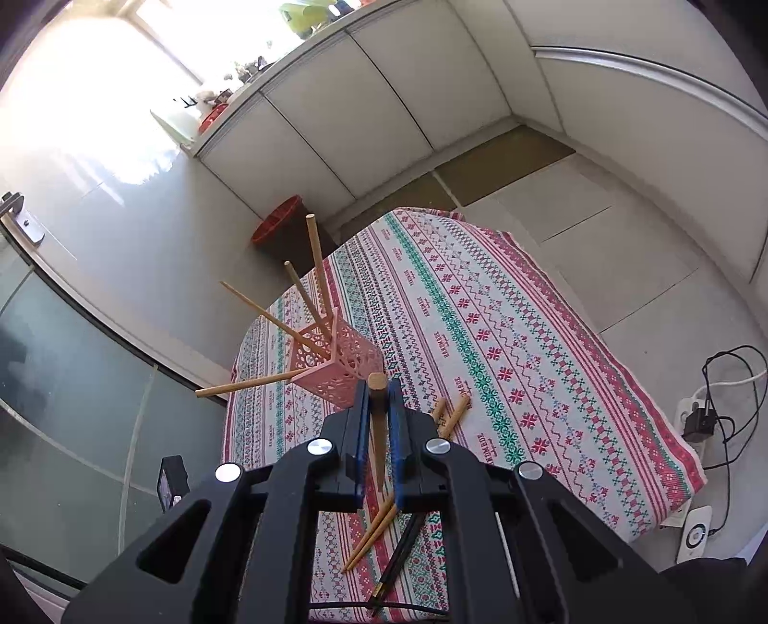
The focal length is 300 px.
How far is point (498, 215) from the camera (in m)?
0.796
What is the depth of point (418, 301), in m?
0.414
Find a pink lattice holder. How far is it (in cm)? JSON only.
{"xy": [355, 356], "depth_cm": 33.7}
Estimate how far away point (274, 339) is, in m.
0.591
